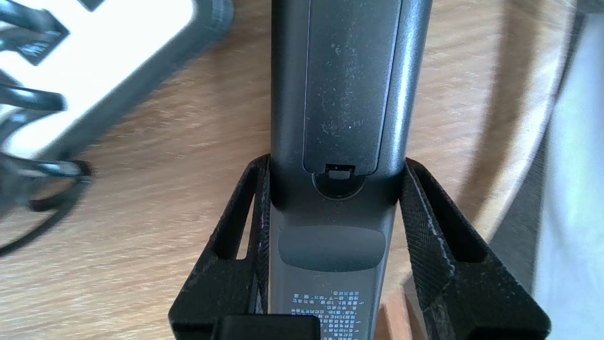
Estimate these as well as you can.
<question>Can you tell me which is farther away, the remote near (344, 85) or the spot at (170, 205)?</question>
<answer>The spot at (170, 205) is further away.</answer>
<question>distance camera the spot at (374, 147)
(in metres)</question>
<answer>Somewhere near 0.097m.</answer>
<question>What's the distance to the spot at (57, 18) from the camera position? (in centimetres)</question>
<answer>It's 7.8cm away.</answer>
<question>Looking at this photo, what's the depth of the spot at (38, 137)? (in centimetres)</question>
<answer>Roughly 9.0cm.</answer>
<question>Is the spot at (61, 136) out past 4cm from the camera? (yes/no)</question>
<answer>yes</answer>
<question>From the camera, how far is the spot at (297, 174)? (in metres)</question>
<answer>The camera is 0.102m from the spot at (297, 174).</answer>
